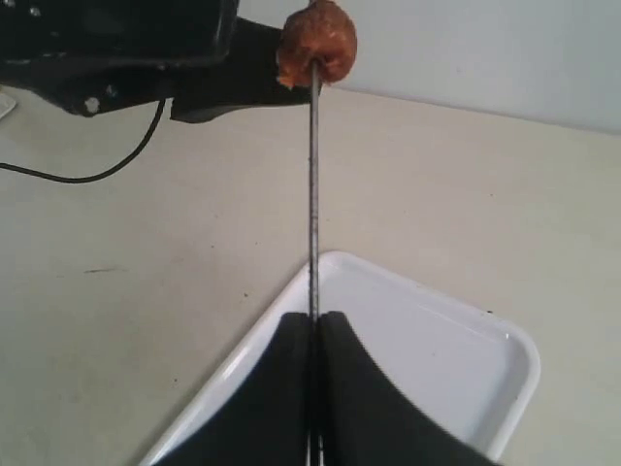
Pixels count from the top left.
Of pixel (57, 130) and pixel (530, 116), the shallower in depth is pixel (530, 116).
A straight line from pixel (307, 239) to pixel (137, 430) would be 20.5 centimeters long.
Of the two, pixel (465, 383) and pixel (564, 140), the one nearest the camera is pixel (465, 383).
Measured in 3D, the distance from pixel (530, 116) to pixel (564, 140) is 4.4 centimeters.
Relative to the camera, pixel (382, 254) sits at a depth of 39.3 centimeters.
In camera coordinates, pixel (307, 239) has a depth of 43.9 centimeters.
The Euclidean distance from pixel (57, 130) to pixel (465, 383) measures 80.9 centimeters.
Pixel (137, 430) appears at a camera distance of 37.0 centimeters.
